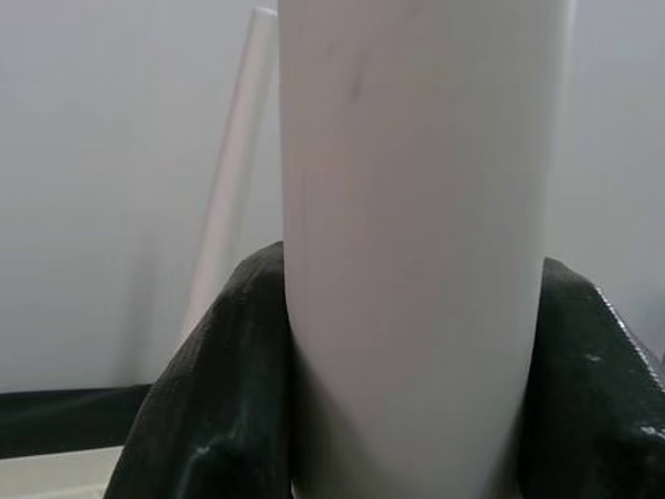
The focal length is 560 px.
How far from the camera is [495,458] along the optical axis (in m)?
0.07

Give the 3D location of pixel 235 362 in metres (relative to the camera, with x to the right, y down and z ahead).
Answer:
(-0.010, 0.012, 0.060)

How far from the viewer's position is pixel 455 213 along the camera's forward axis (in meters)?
0.06

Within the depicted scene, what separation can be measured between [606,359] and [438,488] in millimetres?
24

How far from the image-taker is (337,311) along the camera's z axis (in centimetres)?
6.1

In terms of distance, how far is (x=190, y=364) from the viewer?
0.06 metres

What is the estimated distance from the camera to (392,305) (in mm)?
58

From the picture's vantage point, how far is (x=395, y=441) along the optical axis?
0.06 m

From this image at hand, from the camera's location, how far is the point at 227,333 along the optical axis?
0.06 meters

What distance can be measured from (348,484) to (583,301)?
36 mm

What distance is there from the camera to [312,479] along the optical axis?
69 mm

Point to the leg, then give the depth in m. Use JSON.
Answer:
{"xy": [418, 238], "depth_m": 0.056}

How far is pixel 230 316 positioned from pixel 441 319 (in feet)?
0.08

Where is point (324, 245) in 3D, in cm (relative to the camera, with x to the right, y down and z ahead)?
(-0.1, 0.0, 6.0)

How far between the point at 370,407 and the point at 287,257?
20 millimetres
